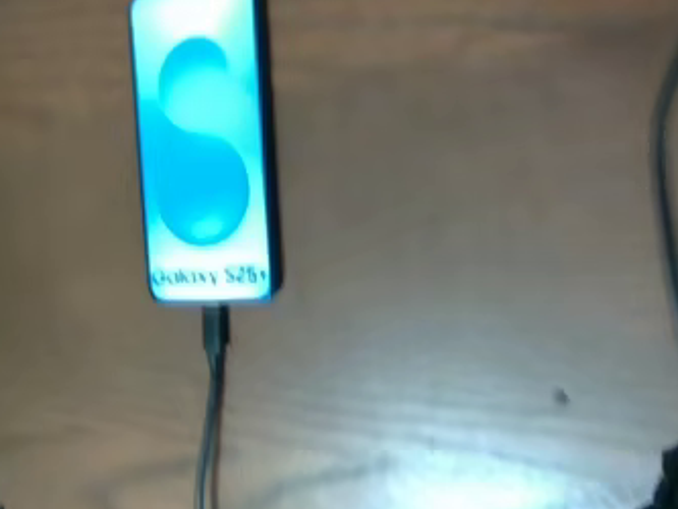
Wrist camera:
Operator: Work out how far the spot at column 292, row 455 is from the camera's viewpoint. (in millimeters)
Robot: The camera is 324 mm from the spot at column 292, row 455.
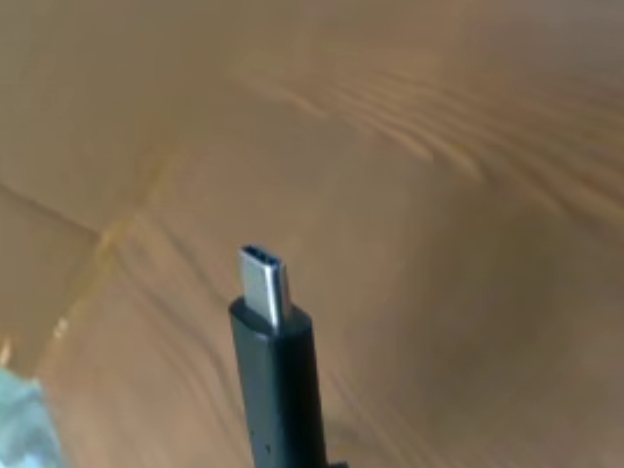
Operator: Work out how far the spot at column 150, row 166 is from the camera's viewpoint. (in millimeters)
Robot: The camera is 917 mm from the spot at column 150, row 166.
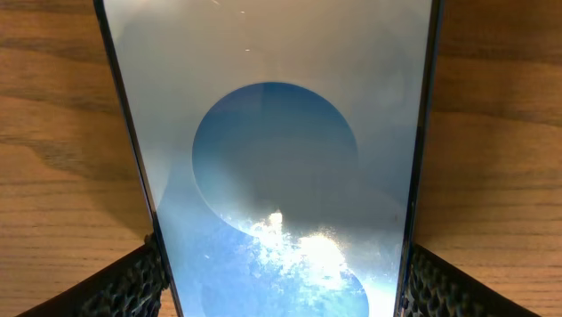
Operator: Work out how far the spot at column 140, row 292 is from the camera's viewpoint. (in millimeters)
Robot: The camera is 85 mm from the spot at column 140, row 292.
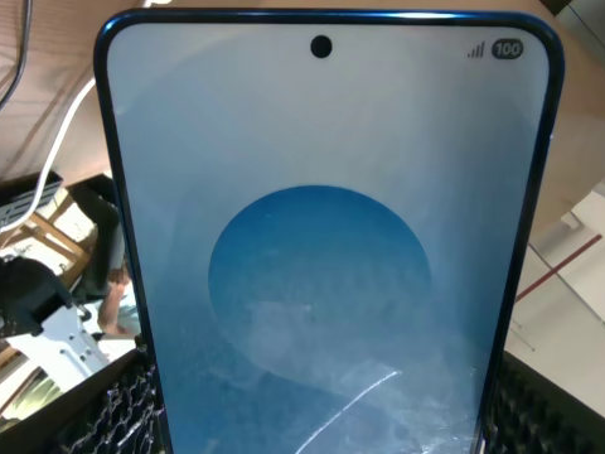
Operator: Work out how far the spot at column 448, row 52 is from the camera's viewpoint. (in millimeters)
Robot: The camera is 63 mm from the spot at column 448, row 52.
